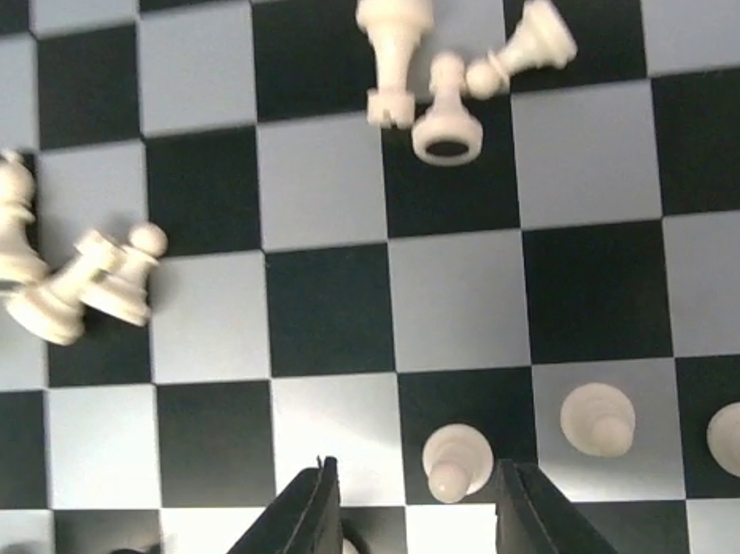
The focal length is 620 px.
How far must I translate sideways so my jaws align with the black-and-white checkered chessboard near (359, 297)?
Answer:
0.5 inches to the left to line up with the black-and-white checkered chessboard near (359, 297).
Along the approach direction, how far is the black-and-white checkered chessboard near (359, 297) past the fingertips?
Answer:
Roughly 2.4 inches.
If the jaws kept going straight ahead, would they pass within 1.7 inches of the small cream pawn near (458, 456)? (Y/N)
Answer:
Y
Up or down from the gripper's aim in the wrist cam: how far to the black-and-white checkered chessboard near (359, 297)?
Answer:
Go 0.1 inches up.
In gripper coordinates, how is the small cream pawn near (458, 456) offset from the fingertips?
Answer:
Using the gripper's own axes, the move from the fingertips to the small cream pawn near (458, 456) is 0.4 inches to the right, 0.8 inches down and 1.3 inches forward.
